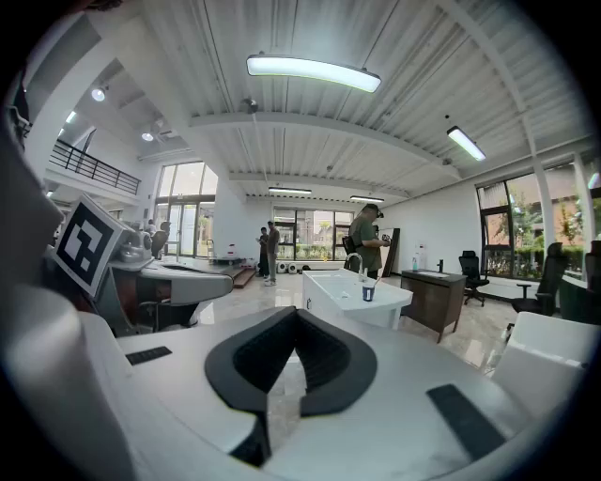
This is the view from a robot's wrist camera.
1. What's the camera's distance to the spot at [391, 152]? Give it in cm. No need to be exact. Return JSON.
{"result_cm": 204}
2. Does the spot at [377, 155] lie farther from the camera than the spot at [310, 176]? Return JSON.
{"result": false}
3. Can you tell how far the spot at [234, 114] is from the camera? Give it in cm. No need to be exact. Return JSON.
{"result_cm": 132}
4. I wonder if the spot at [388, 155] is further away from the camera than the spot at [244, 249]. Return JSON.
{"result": false}
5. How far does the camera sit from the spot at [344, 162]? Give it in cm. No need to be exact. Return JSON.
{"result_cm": 261}
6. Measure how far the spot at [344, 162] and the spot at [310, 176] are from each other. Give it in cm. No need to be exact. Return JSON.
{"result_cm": 92}
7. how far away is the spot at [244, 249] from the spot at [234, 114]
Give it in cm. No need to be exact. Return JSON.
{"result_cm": 408}
